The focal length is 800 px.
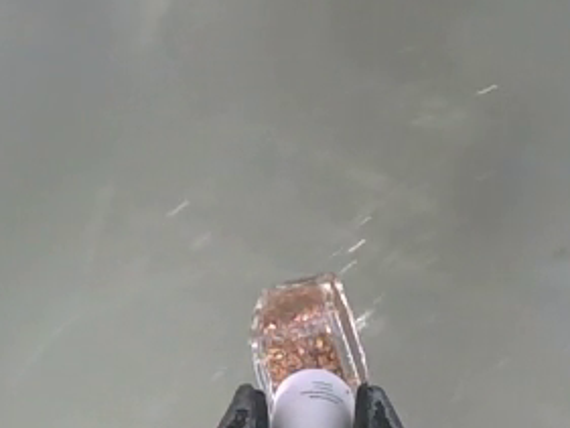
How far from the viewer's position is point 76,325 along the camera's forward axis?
367 millimetres

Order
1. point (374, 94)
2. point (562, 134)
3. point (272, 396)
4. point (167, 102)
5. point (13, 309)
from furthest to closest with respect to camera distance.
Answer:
point (13, 309) → point (167, 102) → point (374, 94) → point (562, 134) → point (272, 396)

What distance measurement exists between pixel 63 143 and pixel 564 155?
8.16 inches

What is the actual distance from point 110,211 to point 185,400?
8.9 cm

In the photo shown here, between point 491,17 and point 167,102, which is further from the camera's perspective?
point 167,102

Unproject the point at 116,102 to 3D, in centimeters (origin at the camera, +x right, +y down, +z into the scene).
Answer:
(-6.9, -4.5, 34.1)

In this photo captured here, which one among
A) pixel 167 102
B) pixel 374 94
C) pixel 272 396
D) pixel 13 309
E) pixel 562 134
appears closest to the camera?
pixel 272 396

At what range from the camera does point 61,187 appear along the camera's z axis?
0.36 m

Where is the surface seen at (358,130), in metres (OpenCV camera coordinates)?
(0.028, -0.031, 0.309)

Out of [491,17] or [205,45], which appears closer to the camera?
[491,17]

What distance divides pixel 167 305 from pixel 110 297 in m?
0.03

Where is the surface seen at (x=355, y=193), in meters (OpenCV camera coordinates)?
(0.028, -0.007, 0.313)

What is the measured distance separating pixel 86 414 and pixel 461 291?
187mm

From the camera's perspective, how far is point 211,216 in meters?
0.34

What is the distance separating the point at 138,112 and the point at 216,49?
43 millimetres

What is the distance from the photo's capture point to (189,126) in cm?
33.2

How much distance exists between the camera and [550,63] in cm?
28.2

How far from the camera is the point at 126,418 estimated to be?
0.37 meters

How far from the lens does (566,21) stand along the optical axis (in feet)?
0.91

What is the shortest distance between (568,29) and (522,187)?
0.188 feet

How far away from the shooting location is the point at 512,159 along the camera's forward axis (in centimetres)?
29.1

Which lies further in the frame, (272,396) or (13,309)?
(13,309)

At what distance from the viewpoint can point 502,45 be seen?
0.940 ft
